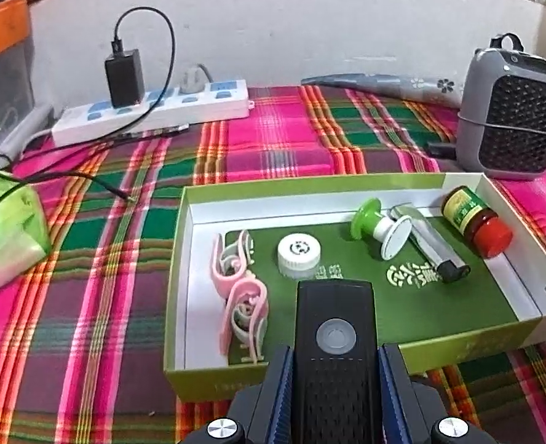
I want to know how far the spot at (383,171) is from the camera. Answer in cm.

Somewhere near 35 cm.

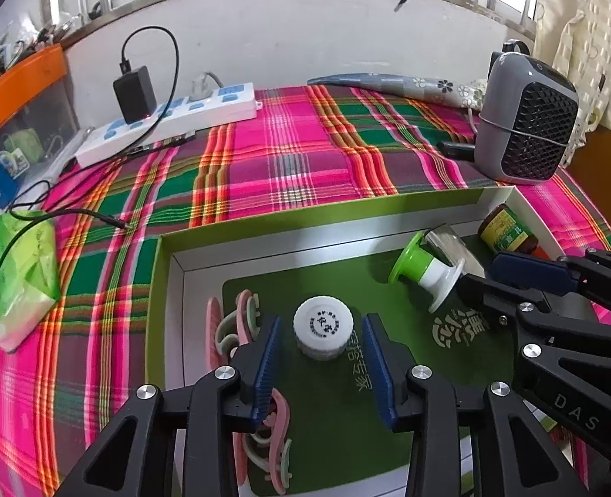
I want to know how far the spot at (243,438) is from the camera. Answer in cm.

Somewhere near 9 cm.

